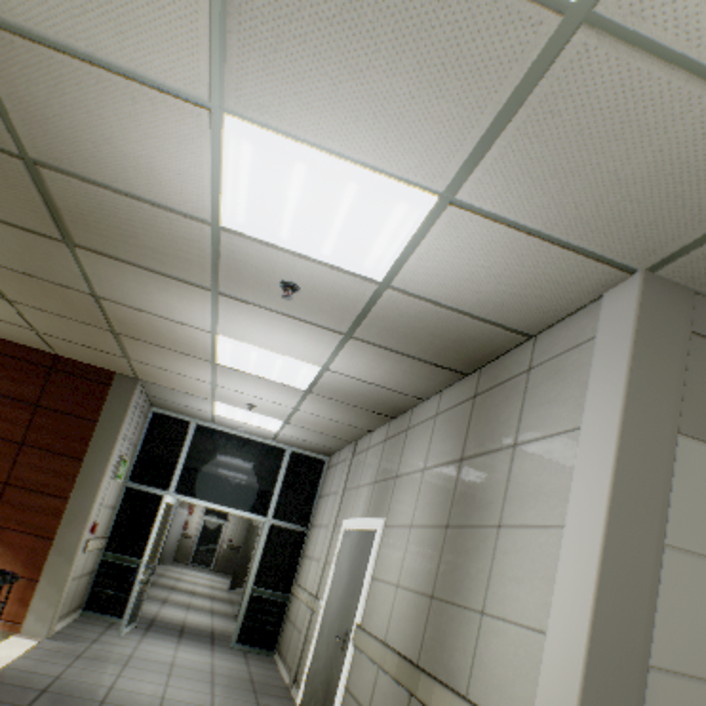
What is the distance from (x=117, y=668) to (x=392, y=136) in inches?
255

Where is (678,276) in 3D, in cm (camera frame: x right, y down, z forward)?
(149, -33, 277)

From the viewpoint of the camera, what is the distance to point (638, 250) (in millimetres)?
2666

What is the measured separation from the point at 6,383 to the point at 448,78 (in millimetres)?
7366

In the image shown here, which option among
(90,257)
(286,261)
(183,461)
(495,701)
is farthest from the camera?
(183,461)

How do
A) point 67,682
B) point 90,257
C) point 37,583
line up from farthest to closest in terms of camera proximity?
1. point 37,583
2. point 67,682
3. point 90,257

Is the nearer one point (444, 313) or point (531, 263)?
point (531, 263)

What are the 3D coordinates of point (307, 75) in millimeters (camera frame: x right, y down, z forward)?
(-155, -963, 2261)

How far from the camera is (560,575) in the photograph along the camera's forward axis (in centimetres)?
259

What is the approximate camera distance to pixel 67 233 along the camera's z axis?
13.7ft

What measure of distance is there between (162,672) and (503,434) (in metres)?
5.34

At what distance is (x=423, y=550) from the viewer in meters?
4.44

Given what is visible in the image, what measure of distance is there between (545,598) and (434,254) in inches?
69.3

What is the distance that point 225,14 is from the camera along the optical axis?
2.13m

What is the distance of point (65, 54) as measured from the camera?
8.28 ft

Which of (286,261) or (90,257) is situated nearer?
(286,261)

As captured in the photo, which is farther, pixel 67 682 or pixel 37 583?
pixel 37 583

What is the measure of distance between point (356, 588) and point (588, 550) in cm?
382

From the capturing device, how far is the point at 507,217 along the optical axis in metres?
2.71

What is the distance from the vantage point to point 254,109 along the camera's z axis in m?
2.51

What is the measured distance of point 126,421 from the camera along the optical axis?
7.98 metres

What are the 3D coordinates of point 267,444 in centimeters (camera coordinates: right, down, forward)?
(-141, 158, 1015)

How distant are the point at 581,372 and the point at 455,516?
1.49 m
